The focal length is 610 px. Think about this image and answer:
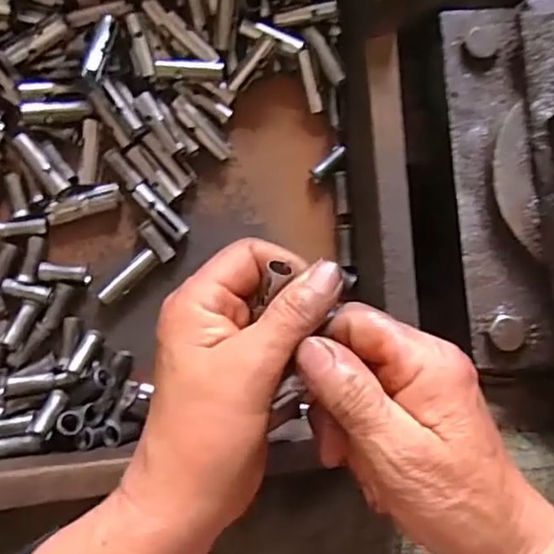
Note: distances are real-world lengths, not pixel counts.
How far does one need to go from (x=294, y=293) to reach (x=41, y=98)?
191mm

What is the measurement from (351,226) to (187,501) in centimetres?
18.9

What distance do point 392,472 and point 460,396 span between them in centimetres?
3.9

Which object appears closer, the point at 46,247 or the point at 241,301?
the point at 241,301

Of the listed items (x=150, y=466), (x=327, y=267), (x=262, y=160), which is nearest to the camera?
(x=150, y=466)

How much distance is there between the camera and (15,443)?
1.052 feet

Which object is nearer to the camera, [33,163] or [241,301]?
[241,301]

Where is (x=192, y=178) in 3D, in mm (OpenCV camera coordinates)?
(-48, -56, 349)

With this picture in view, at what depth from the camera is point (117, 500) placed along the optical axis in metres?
0.23

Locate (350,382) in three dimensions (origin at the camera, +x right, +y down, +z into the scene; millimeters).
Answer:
(28, 40, 234)

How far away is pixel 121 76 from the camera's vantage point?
1.132 feet

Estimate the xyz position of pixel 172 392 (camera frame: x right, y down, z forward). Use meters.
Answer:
(-0.040, 0.044, 0.237)

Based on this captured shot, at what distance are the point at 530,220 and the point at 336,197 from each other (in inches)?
4.38

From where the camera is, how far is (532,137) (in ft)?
1.05

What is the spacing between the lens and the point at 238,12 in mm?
340

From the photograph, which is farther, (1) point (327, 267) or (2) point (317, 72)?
(2) point (317, 72)

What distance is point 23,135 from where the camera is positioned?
33.2 centimetres

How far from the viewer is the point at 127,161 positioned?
1.133ft

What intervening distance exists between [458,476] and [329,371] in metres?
0.06

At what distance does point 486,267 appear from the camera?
1.094ft

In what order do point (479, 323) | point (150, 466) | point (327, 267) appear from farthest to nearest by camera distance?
point (479, 323), point (327, 267), point (150, 466)

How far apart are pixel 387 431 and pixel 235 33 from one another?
0.783 ft

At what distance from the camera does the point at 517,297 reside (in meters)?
0.33
